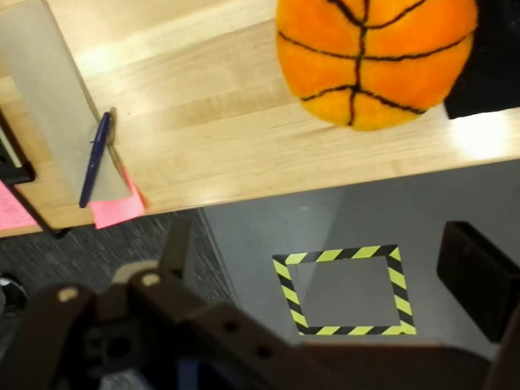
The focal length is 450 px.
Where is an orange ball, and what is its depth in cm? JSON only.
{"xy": [375, 20], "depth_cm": 26.5}
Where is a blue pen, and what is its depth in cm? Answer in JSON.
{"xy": [99, 144], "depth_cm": 48.6}
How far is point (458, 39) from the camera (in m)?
0.28
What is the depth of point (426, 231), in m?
1.54
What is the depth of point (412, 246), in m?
1.58
